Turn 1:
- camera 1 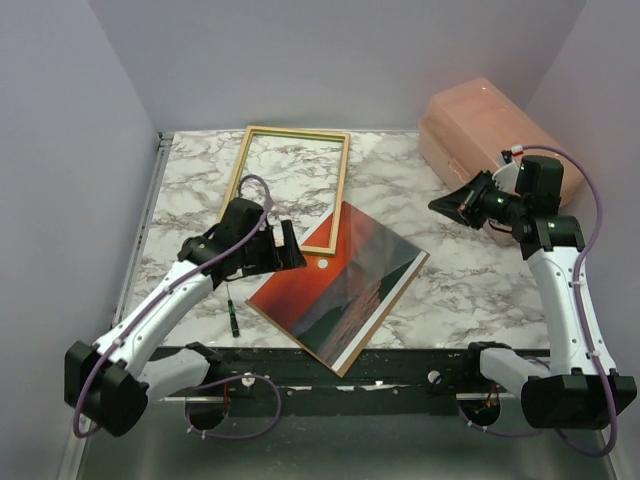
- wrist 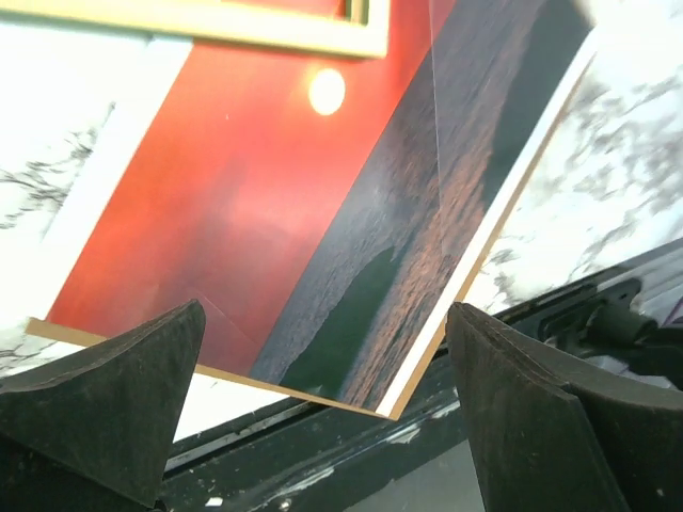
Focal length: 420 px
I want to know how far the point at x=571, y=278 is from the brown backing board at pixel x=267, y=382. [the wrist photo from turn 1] 0.370 meters
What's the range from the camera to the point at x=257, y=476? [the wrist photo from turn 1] 0.339 meters
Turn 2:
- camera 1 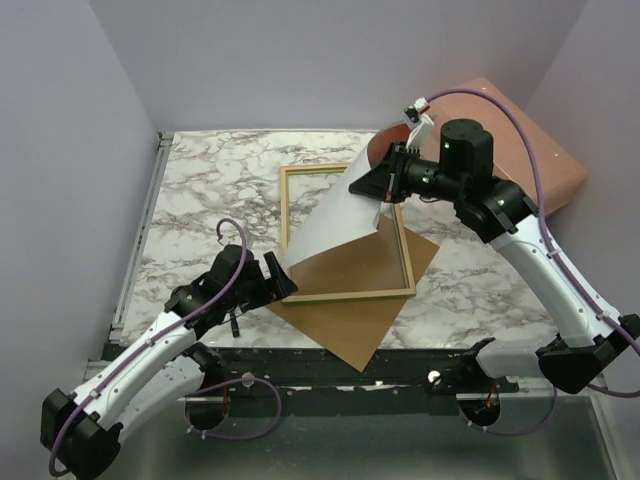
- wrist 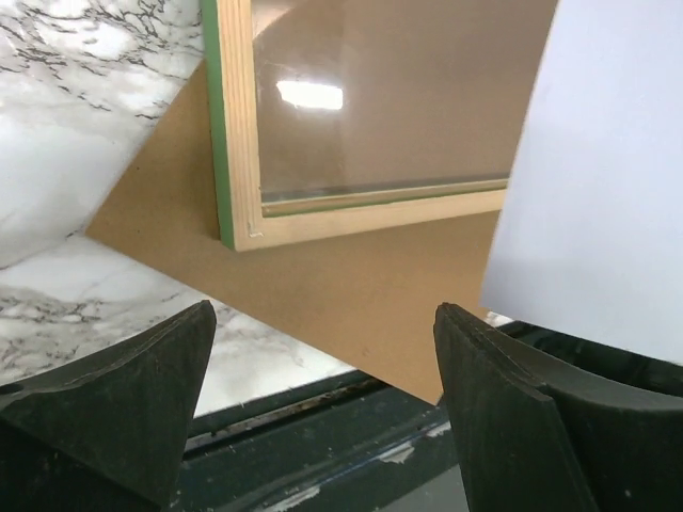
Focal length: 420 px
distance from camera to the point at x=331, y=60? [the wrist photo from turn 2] 0.227 meters
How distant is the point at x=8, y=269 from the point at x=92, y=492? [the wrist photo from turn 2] 0.139 meters
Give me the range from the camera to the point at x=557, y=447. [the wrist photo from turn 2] 0.066 meters
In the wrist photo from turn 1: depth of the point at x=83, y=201 0.224 meters
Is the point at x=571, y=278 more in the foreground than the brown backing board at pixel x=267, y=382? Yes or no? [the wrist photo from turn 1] no
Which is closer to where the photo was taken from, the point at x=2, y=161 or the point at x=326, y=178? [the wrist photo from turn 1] the point at x=2, y=161
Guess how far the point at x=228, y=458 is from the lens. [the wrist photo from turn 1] 0.322 meters
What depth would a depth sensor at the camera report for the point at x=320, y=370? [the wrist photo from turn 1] 0.333 meters
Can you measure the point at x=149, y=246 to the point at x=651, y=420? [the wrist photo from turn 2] 0.200 meters
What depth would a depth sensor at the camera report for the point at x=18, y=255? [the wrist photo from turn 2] 0.172 meters
